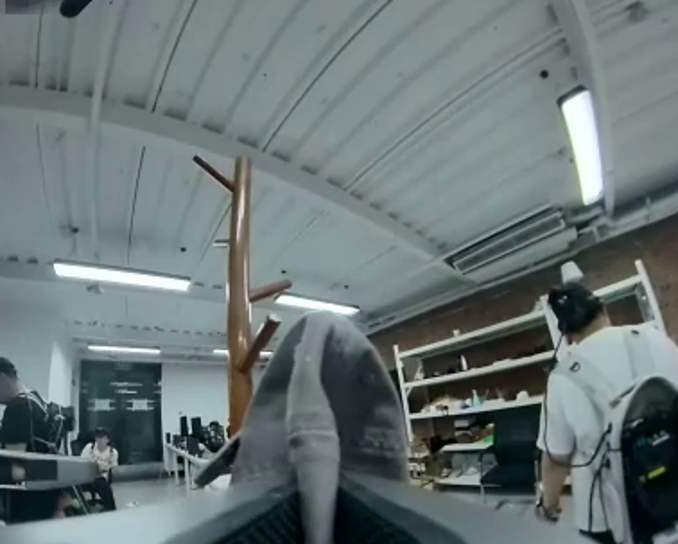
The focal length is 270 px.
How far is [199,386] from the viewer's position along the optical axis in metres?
3.99

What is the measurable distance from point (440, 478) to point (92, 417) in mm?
5414

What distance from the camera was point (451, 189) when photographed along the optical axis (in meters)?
2.29

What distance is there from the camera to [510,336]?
9.406 ft

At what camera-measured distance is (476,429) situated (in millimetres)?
2550

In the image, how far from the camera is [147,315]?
3372 millimetres

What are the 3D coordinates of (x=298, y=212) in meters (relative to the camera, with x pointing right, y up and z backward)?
(-0.336, 0.506, -2.316)

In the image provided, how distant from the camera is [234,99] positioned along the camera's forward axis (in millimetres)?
1399

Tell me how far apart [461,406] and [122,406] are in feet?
17.18

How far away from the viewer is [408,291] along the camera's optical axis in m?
3.92

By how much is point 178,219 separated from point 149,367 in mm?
3510

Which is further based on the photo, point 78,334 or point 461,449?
point 78,334

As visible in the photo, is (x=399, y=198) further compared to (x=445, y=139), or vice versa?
(x=399, y=198)

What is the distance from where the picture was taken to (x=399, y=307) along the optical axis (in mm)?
4340

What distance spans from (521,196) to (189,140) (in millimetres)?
2731

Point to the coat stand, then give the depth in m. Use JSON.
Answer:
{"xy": [239, 304], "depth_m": 0.361}

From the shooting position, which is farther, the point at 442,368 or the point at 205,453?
the point at 442,368

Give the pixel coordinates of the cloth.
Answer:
(316, 412)

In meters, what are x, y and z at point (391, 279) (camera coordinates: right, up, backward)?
(0.701, -0.085, -3.606)
